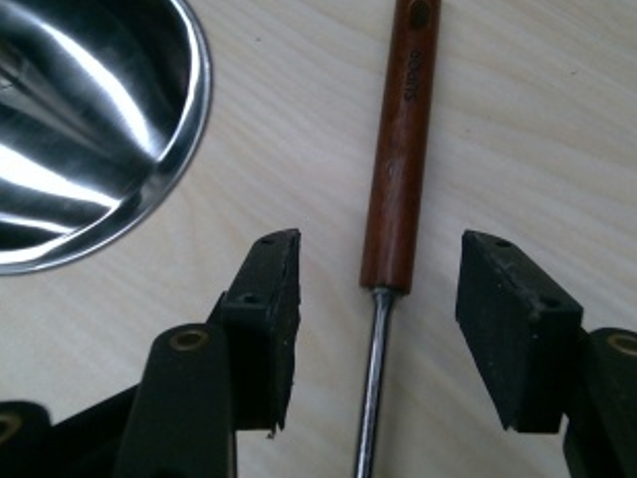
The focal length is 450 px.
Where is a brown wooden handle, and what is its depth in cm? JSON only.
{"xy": [398, 174], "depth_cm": 15.3}
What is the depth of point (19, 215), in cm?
16.9
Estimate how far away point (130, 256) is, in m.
0.168
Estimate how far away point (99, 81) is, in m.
0.176
